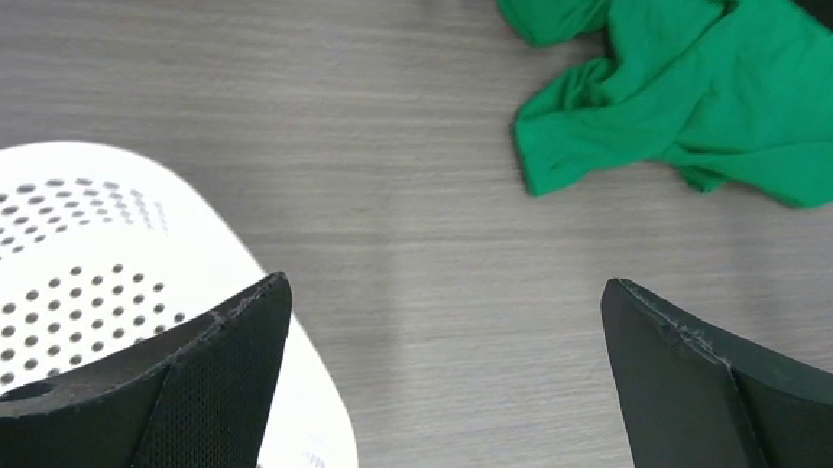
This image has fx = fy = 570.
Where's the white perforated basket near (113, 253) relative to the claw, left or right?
left

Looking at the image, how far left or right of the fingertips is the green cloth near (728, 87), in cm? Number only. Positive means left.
-21.9

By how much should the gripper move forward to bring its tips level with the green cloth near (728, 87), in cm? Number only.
29.1

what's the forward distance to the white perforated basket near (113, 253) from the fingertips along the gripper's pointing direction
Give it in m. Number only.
0.111

